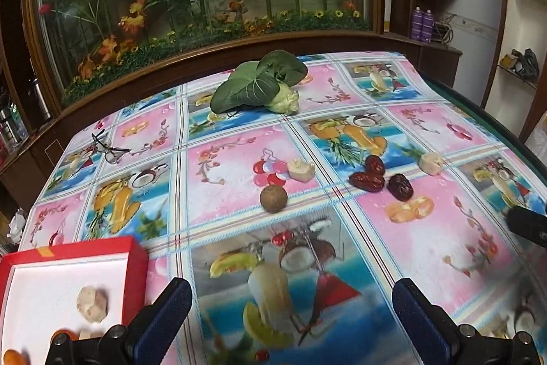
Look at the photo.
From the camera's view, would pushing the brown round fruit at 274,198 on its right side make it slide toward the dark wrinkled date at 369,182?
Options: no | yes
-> no
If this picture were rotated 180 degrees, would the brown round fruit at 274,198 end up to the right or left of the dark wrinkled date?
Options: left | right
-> right
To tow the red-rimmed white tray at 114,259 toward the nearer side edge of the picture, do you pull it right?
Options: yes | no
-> no
